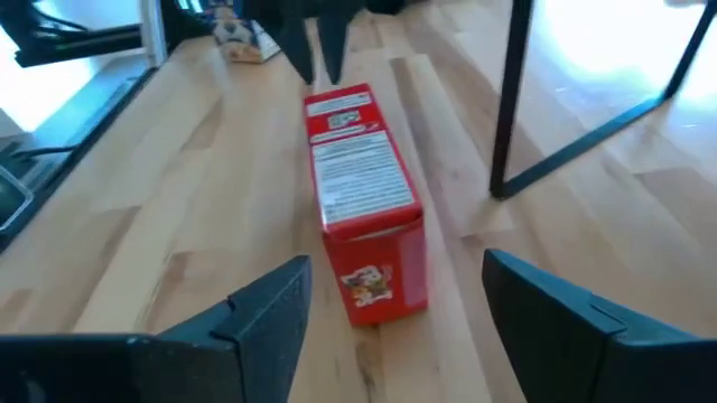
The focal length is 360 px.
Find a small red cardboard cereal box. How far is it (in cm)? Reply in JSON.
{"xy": [370, 203], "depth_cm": 14.2}
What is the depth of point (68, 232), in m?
0.270
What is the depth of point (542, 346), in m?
0.075
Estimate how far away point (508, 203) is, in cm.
23.2
